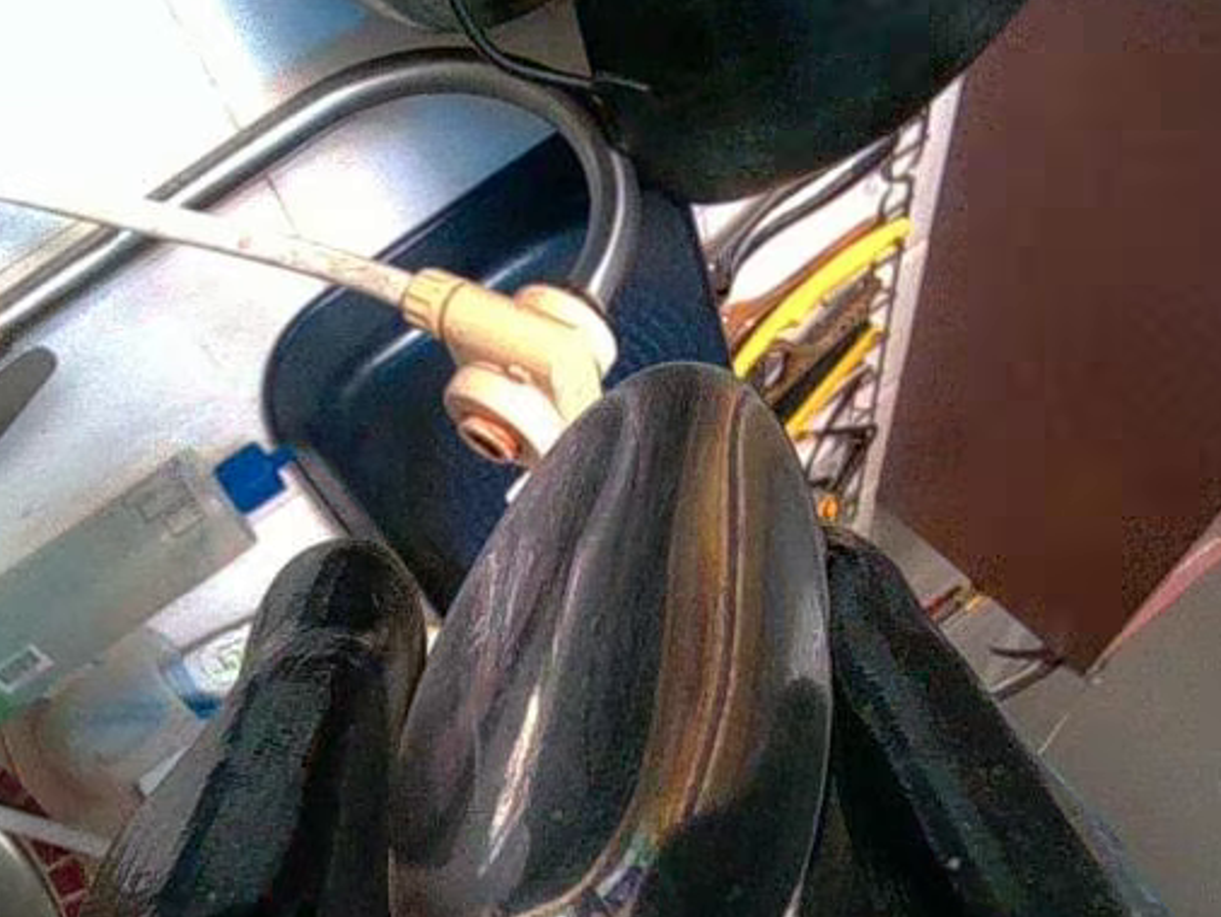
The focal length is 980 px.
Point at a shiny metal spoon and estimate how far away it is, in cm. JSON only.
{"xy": [614, 751], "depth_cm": 6.9}
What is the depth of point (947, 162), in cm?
77.1
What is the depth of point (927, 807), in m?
0.061
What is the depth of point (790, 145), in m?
0.350
